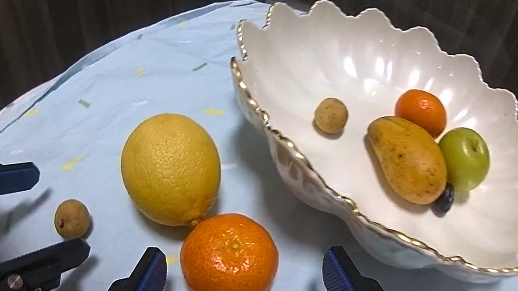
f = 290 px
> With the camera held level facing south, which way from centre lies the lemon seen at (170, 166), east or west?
East
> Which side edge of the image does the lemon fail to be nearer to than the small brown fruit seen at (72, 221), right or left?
Left
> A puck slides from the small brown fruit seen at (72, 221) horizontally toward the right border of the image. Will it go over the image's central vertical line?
Yes
